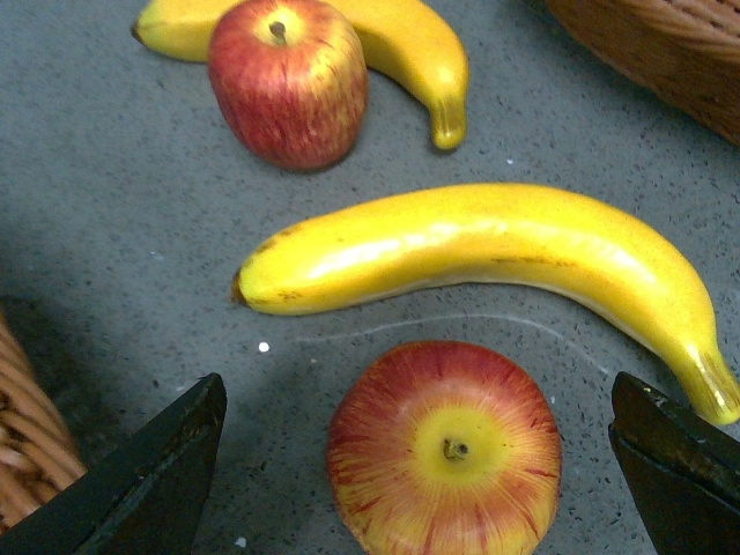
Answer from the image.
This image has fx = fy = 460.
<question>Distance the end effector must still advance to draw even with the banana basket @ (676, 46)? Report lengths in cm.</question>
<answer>14.1 cm</answer>
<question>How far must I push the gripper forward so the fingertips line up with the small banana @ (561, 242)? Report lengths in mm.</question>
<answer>83 mm</answer>
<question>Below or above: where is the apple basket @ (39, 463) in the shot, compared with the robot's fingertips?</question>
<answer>Below</answer>
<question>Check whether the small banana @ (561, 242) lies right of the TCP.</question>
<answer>Yes</answer>
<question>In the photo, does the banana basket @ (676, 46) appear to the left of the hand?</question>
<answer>No</answer>
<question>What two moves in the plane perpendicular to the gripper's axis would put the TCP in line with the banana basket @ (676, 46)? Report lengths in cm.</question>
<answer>Right: 12.2 cm, up: 6.0 cm</answer>
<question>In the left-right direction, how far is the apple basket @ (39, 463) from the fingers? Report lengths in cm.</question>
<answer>Left: 9.0 cm</answer>
